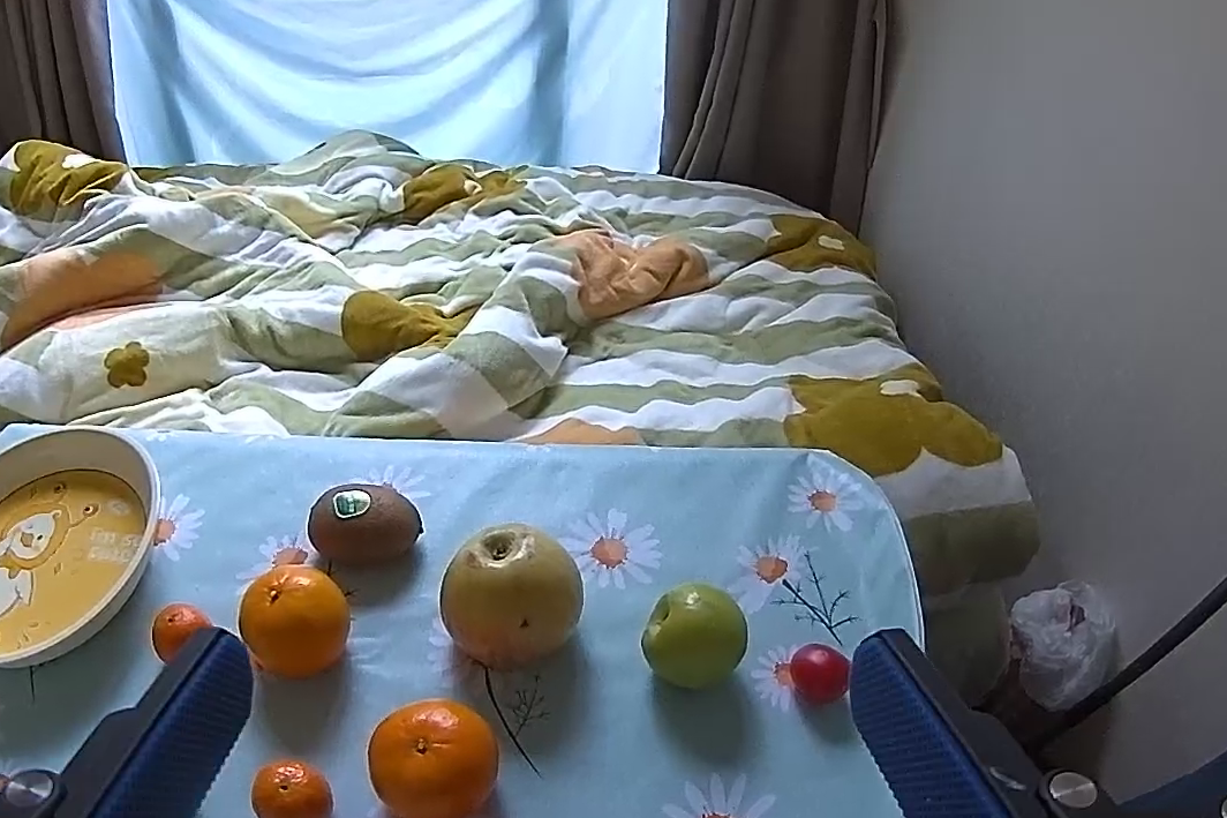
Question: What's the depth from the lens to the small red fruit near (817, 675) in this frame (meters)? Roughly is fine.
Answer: approximately 0.33 m

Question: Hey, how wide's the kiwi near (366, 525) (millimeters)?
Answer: approximately 48 mm

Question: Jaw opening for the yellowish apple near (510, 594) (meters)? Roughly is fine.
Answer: approximately 0.07 m

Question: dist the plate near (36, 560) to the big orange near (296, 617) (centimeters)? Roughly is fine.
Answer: approximately 22 cm

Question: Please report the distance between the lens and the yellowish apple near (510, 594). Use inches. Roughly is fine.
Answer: approximately 13 in

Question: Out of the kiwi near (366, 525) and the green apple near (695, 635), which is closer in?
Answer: the green apple

